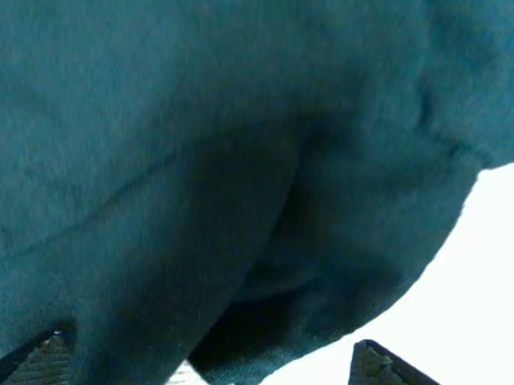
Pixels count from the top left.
My fingers need to get to the dark fabric located at x=163, y=164. Left or right, up or down, forward or back, by how much each? Tell me briefly.
Answer: It needs 1.2 cm left, 3.5 cm up and 3.4 cm forward.
